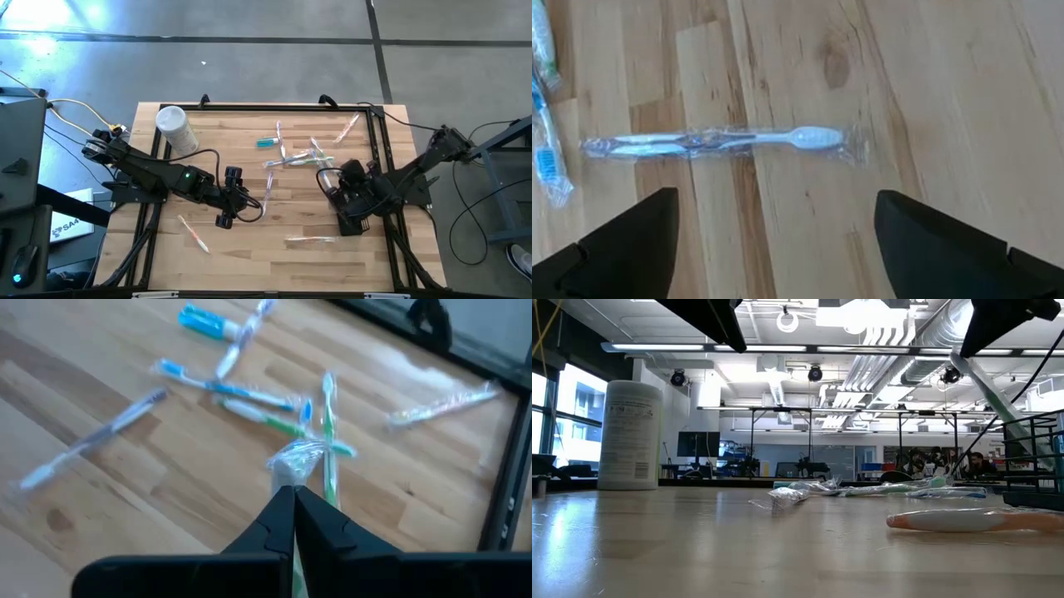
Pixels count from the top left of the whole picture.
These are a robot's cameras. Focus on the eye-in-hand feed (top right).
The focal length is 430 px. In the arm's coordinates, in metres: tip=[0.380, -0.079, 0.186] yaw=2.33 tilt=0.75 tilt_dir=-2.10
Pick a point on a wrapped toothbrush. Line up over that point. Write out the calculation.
Wrapped toothbrush: pixel (727, 143)
Where the gripper would land: (830, 268)
Error right in the image ~ -0.061 m
Error up in the image ~ 0.083 m
Image right, in the arm's axes = (cos(yaw), sin(yaw)) = (cos(2.33), sin(2.33)) = (-0.688, 0.725)
Image up, in the arm's axes = (-sin(yaw), cos(yaw)) = (-0.725, -0.688)
Move = error right * image right + error up * image up = -0.061 * (-0.688, 0.725) + 0.083 * (-0.725, -0.688) = (-0.018, -0.101) m
Target = tip + move = (0.380, -0.079) + (-0.018, -0.101) = (0.362, -0.180) m
Distance to move = sqrt((-0.018)**2 + (-0.101)**2) = 0.103 m
Lined up before the move (within 0.02 m)? 0.103 >= 0.02, so no
